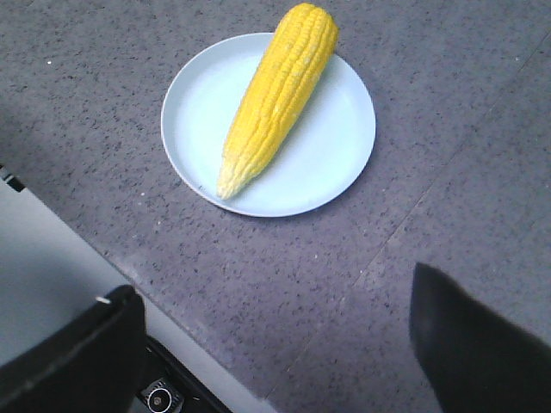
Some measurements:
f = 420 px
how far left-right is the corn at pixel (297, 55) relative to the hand In the left-right direction, the corn at pixel (297, 55) is displaced from the claw by 0.6 in right.
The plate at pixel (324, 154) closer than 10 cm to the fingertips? no
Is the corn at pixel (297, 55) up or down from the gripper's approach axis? For pointing at the corn at pixel (297, 55), the required vertical shift in the end effector's frame is up.
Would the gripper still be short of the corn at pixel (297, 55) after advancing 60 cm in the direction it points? no
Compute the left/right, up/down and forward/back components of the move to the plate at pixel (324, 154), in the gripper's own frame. In the end effector's own frame, reaching the plate at pixel (324, 154) takes a move of 1.6 in right, 1.0 in down and 10.5 in forward.
